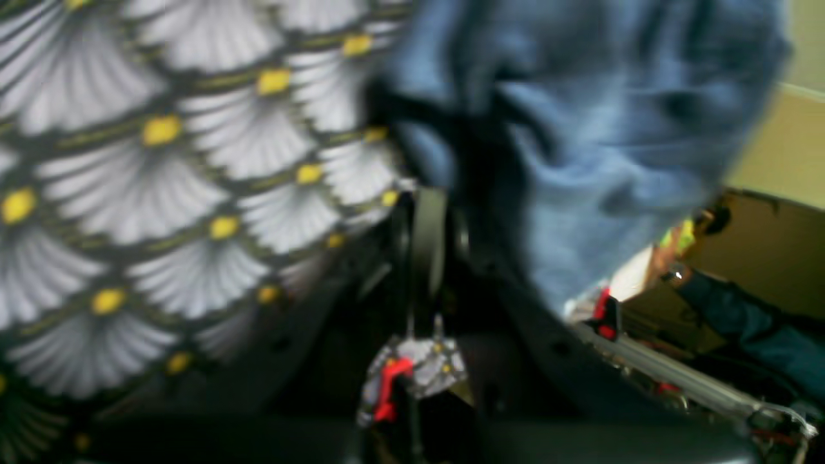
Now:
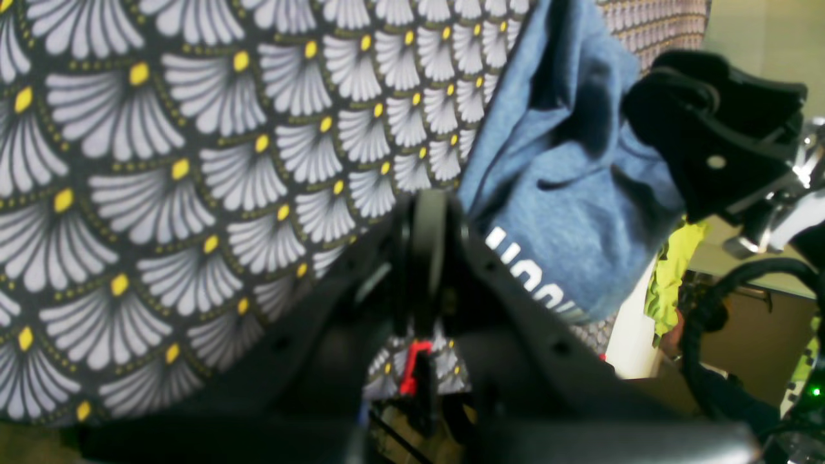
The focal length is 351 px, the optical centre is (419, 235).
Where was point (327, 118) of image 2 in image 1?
[157, 117]
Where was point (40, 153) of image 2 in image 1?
out of view
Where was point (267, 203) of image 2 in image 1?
[68, 296]
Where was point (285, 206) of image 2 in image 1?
[110, 290]
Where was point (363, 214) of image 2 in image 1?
[278, 251]
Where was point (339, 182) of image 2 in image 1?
[217, 219]
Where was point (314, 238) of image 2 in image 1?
[192, 314]
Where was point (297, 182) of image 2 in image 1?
[124, 245]
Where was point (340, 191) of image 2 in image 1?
[224, 232]
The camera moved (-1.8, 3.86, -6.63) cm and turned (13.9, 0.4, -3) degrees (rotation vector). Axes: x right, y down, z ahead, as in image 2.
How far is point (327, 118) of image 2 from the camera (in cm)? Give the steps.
In image 1: (157, 117)
Lens distortion: small
Without the rotation = (157, 117) rotated by (-13.9, -0.4, 3) degrees = (171, 193)
Parallax in x = 171 − 327 = -156 px
Pixels from centre = 171 − 419 = -248 px
Depth = (focal length × move right − pixels from centre × move ahead) ÷ parallax = (351 × (-1.8) − (-248) × (-6.63)) ÷ (-156) = (-631.8 − 1644.24) ÷ (-156) = -2276.04 ÷ (-156) = 14.6 cm
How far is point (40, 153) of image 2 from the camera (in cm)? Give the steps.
In image 1: out of view, so can't triangulate
Depth by eye ≈ 8.9 cm
